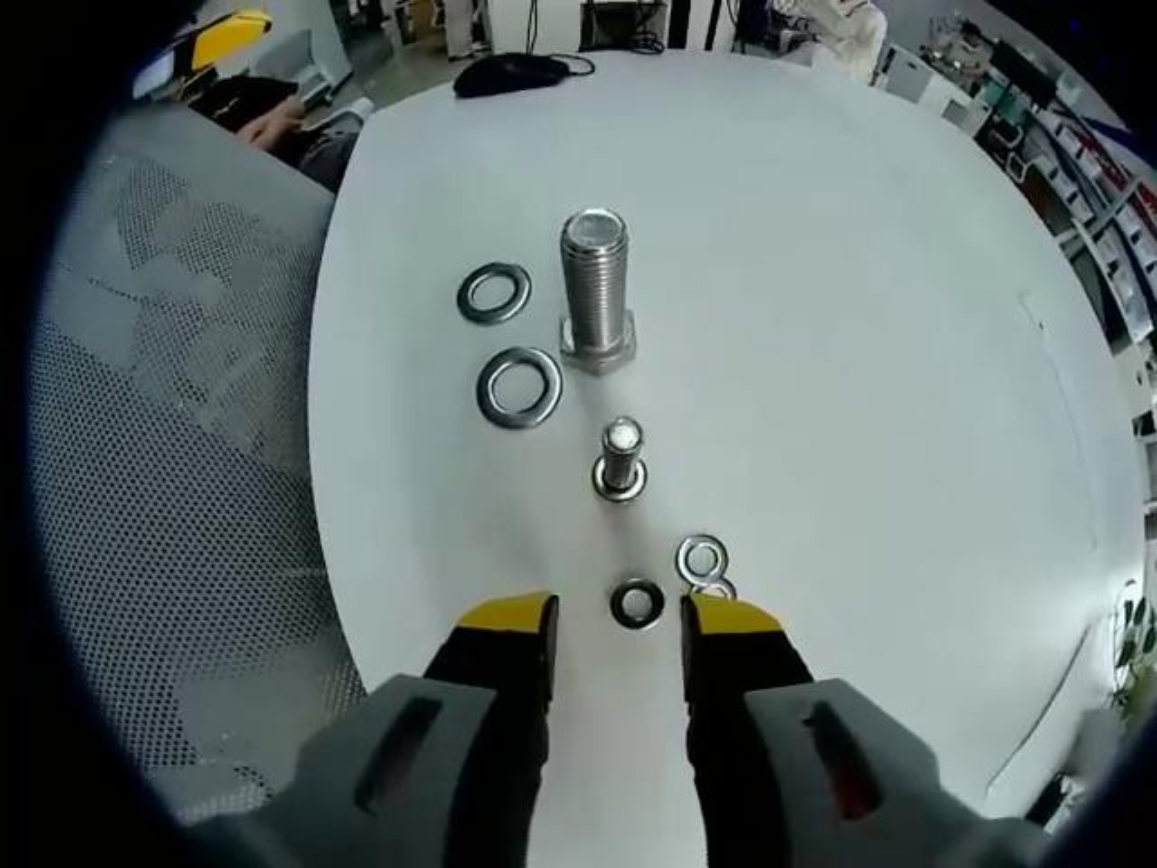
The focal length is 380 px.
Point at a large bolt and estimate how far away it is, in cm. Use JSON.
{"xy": [592, 243], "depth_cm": 9.4}
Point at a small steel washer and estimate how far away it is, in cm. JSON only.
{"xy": [512, 357], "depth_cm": 16.0}
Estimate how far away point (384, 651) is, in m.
0.125
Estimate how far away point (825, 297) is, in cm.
17.3
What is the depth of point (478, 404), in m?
0.154
